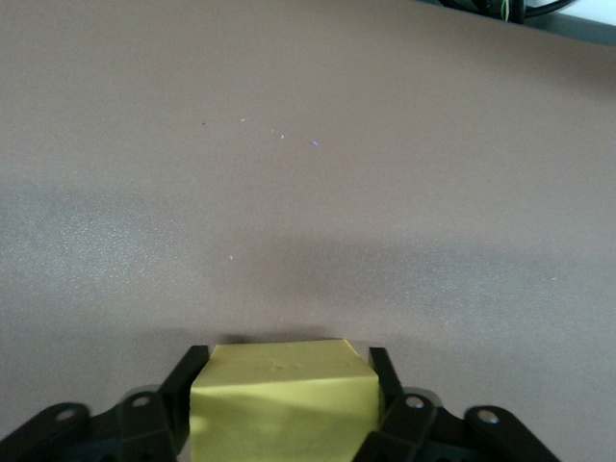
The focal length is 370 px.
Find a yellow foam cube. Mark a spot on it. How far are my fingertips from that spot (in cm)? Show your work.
Where the fingertips would meet: pixel (287, 376), depth ≈ 16.4 cm
Yellow foam cube: pixel (298, 401), depth ≈ 12.0 cm
Ahead = object depth - fingertip depth = 12.0 - 16.4 = -4.4 cm
Right of the fingertips ≈ 0.6 cm
Down from the fingertips ≈ -0.8 cm
Straight-line distance = √(ahead² + right² + down²) = √((-4.4)² + 0.6² + (-0.8)²) = 4.5 cm
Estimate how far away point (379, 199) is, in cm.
19.1
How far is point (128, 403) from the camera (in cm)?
11.0
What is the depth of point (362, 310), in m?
0.19
